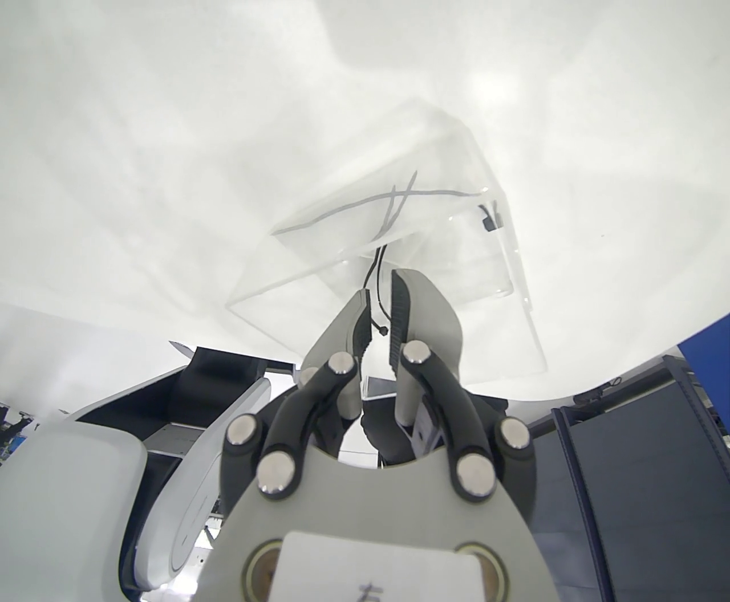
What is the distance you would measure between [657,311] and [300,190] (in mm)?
189

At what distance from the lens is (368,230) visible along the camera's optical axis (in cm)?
11.2

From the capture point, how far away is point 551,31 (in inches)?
2.55

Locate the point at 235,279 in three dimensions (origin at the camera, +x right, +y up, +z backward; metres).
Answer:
(-0.075, 0.004, -0.139)

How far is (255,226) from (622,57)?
0.427 feet

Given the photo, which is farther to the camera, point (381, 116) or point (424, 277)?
point (424, 277)

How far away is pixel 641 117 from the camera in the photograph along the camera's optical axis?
7.7 cm

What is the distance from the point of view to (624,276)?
12.5 centimetres

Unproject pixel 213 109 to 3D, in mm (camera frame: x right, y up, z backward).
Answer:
(-53, 56, -81)

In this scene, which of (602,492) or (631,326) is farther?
(602,492)

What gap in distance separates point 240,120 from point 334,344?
0.259ft

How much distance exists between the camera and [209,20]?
65 mm

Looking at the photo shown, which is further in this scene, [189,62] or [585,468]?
[585,468]

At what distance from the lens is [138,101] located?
0.259ft

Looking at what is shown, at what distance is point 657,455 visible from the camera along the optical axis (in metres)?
1.310

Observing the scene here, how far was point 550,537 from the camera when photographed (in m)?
1.646

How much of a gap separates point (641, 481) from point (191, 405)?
6.817 feet

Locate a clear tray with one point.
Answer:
(513,320)
